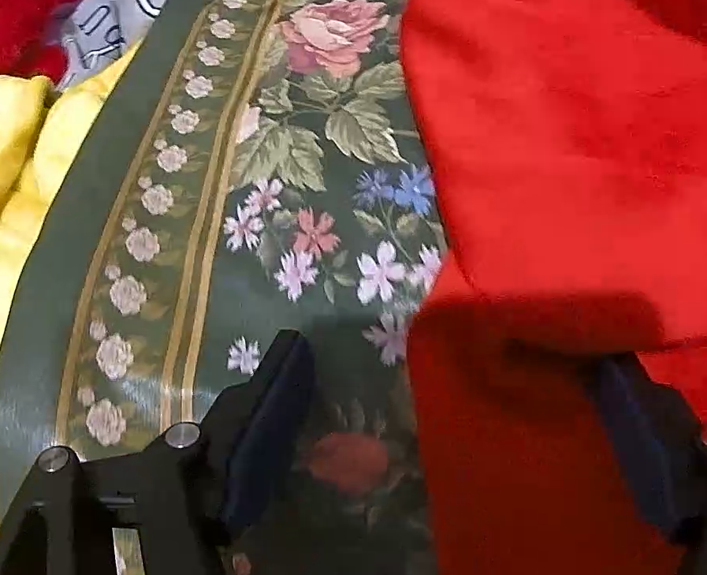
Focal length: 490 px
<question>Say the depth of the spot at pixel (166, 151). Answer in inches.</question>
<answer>About 6.2 in.</answer>
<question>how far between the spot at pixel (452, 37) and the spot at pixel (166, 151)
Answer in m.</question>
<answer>About 0.104 m.</answer>
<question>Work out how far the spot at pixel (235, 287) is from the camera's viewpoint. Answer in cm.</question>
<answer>About 13.7 cm.</answer>
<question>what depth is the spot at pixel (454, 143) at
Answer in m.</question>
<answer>About 0.121 m.</answer>
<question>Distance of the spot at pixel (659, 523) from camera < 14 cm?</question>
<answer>Yes.</answer>
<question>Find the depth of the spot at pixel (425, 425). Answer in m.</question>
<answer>About 0.106 m.</answer>
